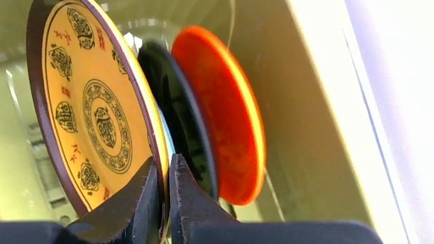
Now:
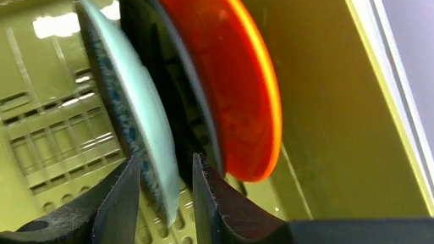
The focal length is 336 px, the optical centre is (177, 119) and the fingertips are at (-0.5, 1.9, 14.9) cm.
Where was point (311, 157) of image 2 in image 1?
[293, 188]
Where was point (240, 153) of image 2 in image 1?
[232, 181]
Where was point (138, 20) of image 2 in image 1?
[153, 73]
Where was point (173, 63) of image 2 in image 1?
[178, 101]
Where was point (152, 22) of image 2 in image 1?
[164, 74]
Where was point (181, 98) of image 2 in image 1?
[183, 131]
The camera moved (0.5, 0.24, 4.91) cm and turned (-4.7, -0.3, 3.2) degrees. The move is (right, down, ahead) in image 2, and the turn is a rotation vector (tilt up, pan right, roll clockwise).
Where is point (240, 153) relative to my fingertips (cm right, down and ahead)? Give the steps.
Match in image 1: (232, 181)
Lens distortion: small
Without the rotation = (232, 181) rotated by (4.7, 0.3, -3.2) degrees = (236, 150)
Parallax in x = 236 - 240 = -4 px, too small to triangulate
Depth by eye: about 20.5 cm
Right of the camera = (x - centre x) * depth / focal length = (240 - 177) * 20.5 / 336 = 3.8 cm
Down from the camera = (y - centre y) * depth / focal length = (153 - 119) * 20.5 / 336 = 2.1 cm
Offset = (right, down, depth) - fingertips = (3.8, 2.1, 20.5) - (-0.5, 1.9, 14.9) = (4.3, 0.2, 5.6) cm
Would the fingertips close on that exact spot? no
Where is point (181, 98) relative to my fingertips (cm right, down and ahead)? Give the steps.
Match in image 1: (183, 131)
Lens distortion: small
Without the rotation = (183, 131) rotated by (4.7, 0.3, -3.2) degrees = (185, 103)
Parallax in y = 103 - 98 = 5 px, too small to triangulate
Depth by eye: about 17.2 cm
Right of the camera = (x - centre x) * depth / focal length = (181 - 177) * 17.2 / 336 = 0.2 cm
Down from the camera = (y - centre y) * depth / focal length = (98 - 119) * 17.2 / 336 = -1.1 cm
Offset = (right, down, depth) - fingertips = (0.2, -1.1, 17.2) - (-0.5, 1.9, 14.9) = (0.7, -3.0, 2.3) cm
Would the fingertips close on that exact spot? no
